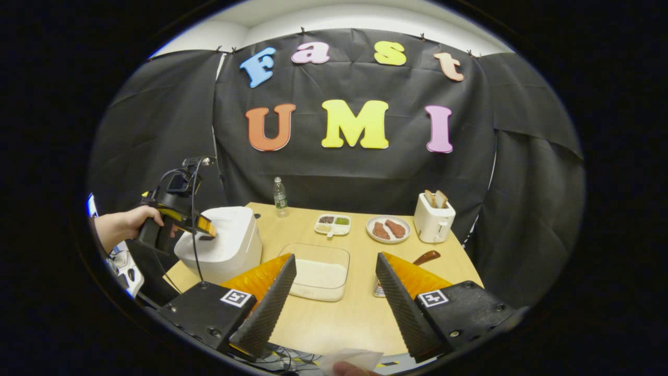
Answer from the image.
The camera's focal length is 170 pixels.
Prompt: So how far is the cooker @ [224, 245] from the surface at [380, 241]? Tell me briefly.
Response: From the cooker @ [224, 245] to the surface at [380, 241] it is 55.7 centimetres.

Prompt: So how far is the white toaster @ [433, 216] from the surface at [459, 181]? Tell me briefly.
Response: From the white toaster @ [433, 216] to the surface at [459, 181] it is 47.5 centimetres.

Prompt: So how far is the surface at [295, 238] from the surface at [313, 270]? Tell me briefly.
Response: From the surface at [295, 238] to the surface at [313, 270] it is 21.6 centimetres.

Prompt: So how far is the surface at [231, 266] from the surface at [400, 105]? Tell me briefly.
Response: From the surface at [231, 266] to the surface at [400, 105] it is 103.1 centimetres.

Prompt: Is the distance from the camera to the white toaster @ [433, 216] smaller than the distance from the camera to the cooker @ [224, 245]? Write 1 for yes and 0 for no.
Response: 0

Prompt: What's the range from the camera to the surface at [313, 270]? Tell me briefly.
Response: The distance from the camera to the surface at [313, 270] is 49.0 centimetres.

